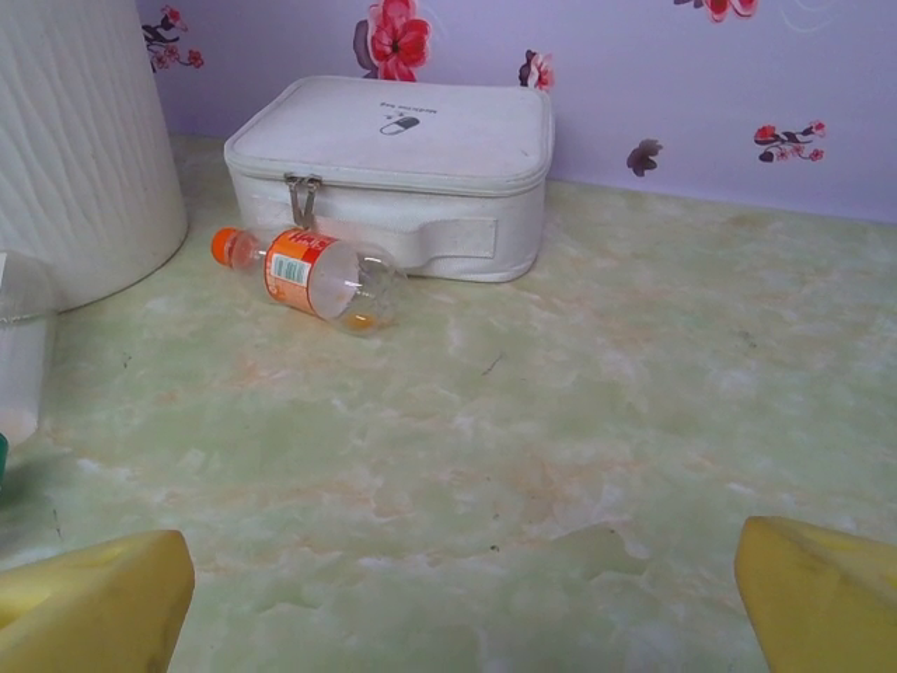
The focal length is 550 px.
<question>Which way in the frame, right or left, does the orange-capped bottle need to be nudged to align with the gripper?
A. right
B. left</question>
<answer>A.</answer>
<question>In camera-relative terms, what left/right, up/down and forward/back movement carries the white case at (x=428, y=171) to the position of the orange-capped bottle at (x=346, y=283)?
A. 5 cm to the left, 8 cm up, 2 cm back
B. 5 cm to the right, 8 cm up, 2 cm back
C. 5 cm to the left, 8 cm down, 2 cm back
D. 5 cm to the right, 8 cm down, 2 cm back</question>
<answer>C.</answer>
